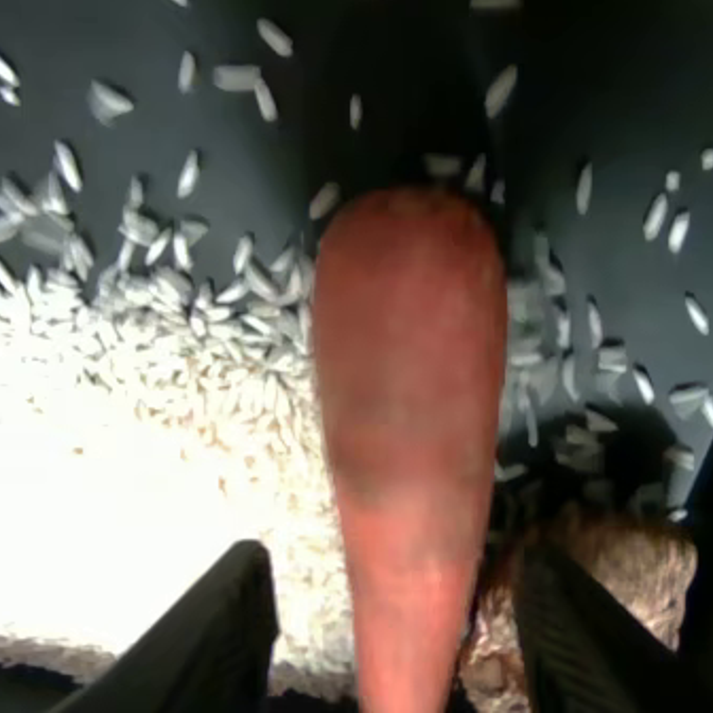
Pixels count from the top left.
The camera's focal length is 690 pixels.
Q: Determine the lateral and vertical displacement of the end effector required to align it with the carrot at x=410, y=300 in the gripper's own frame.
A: Right 0.1 inches; up 1.5 inches.
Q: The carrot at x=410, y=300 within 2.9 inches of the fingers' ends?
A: Yes.
